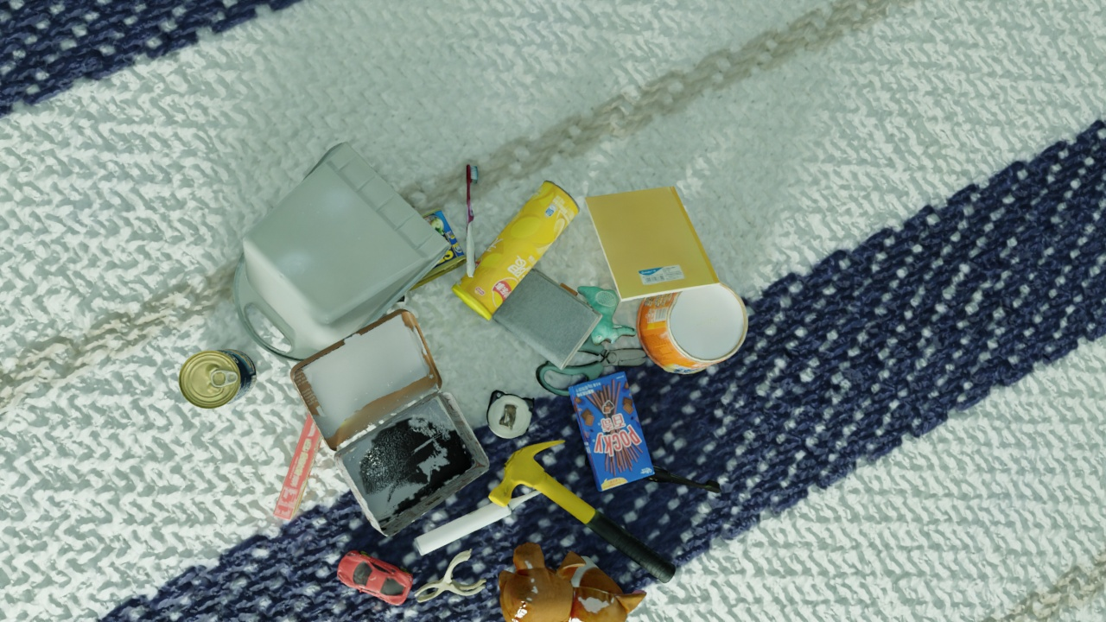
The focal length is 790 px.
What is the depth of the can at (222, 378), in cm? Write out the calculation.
Edge pixels: (178, 375), (255, 375)
Real size parallel to the image plane ≈ 10.3 cm
Size in the image = 255 − 178 = 77 px
Depth = focal length × real size ÷ size in the image = 790 × 10.3 ÷ 77 = 105.7 cm
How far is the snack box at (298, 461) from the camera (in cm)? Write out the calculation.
Edge pixels: (315, 423), (281, 519)
Real size parallel to the image plane ≈ 14.0 cm
Size in the image = √((315 − 281)² + (519 − 423)²) = 102 px
Depth = focal length × real size ÷ size in the image = 790 × 14.0 ÷ 102 = 108.4 cm
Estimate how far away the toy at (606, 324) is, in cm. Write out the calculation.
Edge pixels: (595, 286), (611, 343)
Real size parallel to the image plane ≈ 8.8 cm
Size in the image = √((611 − 595)² + (343 − 286)²) = 59 px
Depth = focal length × real size ÷ size in the image = 790 × 8.8 ÷ 59 = 117.8 cm
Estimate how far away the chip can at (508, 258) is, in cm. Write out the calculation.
Edge pixels: (567, 193), (468, 307)
Real size parallel to the image plane ≈ 21.8 cm
Size in the image = √((567 − 468)² + (307 − 193)²) = 151 px
Depth = focal length × real size ÷ size in the image = 790 × 21.8 ÷ 151 = 114.1 cm
